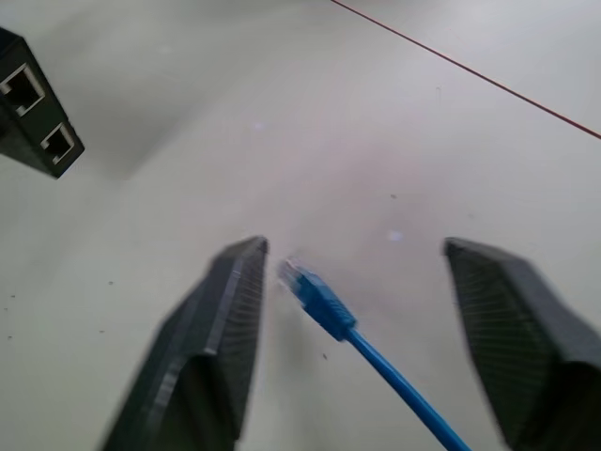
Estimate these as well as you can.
How far is it from the point at (409, 44) over to the tabletop at (189, 113)? I need it in centimetres.

Approx. 13.6 cm.

does the tabletop at (189, 113) sit further than 48 cm away from the lens

No.

what is distance of the point at (408, 42) to the camera
I need it in centimetres.

Approx. 22.0 cm.

For this image, determine the depth of the point at (210, 324). I need it in centimetres.

Approx. 6.3 cm.

Distance of the point at (409, 44) from the lens? I need it in centimetres.

Approx. 21.9 cm.

